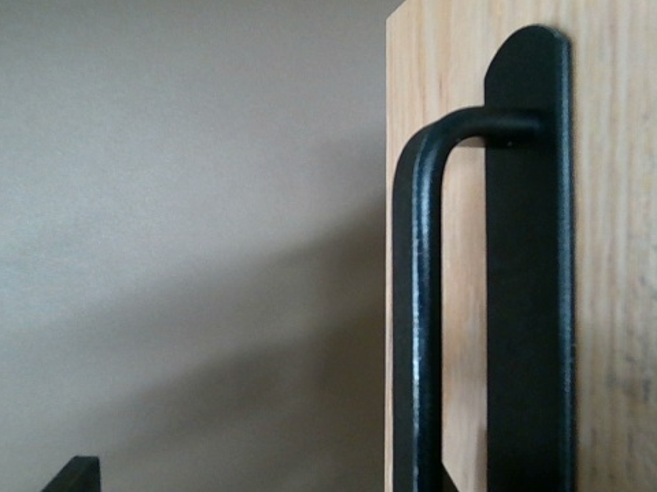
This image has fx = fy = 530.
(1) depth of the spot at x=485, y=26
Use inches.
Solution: about 6.3 inches
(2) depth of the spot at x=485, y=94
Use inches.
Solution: about 6.1 inches
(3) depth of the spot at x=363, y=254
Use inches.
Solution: about 15.3 inches
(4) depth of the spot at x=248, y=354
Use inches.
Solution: about 14.1 inches
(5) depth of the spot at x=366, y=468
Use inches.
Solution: about 15.1 inches
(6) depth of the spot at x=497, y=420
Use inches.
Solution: about 5.6 inches
